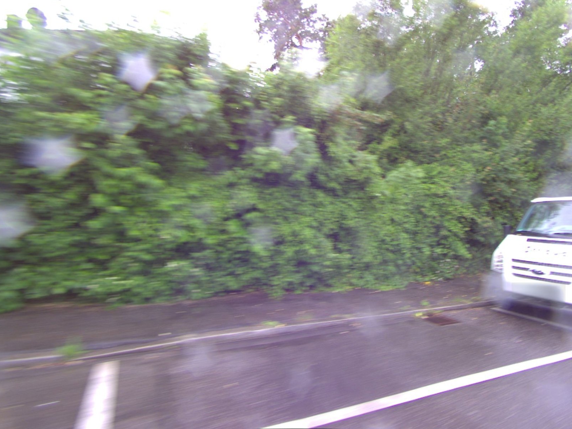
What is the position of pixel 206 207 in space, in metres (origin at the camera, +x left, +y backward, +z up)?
(1.28, -5.75, 0.10)

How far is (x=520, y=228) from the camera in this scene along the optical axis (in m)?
5.30

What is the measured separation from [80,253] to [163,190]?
146 centimetres

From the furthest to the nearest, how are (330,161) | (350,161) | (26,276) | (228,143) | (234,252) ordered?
1. (350,161)
2. (330,161)
3. (228,143)
4. (234,252)
5. (26,276)

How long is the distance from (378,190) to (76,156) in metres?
5.29

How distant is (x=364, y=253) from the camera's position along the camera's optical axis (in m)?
7.06

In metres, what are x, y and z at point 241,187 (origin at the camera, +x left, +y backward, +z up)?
(0.79, -6.26, 0.46)

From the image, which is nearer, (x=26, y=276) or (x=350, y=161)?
(x=26, y=276)

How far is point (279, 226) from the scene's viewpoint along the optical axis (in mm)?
6315

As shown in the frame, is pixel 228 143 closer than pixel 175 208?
No

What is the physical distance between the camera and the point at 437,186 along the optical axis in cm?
814

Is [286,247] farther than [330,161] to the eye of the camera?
No

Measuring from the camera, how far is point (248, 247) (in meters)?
5.92

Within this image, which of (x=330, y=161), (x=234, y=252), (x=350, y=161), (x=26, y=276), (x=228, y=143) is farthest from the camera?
(x=350, y=161)

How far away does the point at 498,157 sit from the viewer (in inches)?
316

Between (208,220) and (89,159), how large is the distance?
1879 millimetres

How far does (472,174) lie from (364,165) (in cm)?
307

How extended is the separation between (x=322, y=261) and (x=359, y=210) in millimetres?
1557

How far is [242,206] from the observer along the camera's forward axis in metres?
6.06

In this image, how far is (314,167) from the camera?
6.87 meters

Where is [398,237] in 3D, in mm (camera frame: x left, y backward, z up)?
(-2481, -7640, -485)

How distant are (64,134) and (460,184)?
324 inches

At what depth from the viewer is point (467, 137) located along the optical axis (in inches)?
351
